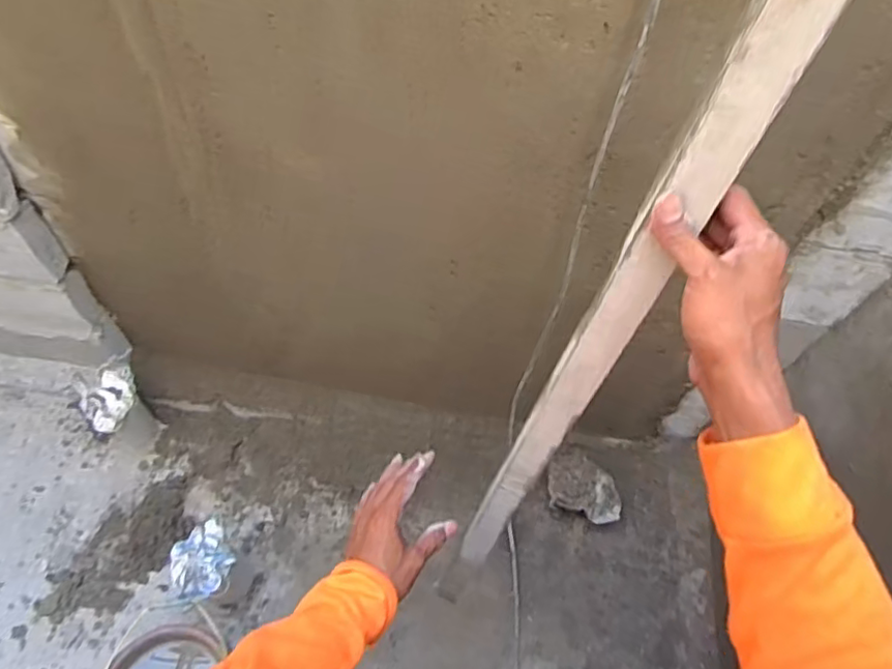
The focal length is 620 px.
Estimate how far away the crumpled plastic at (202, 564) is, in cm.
120.9
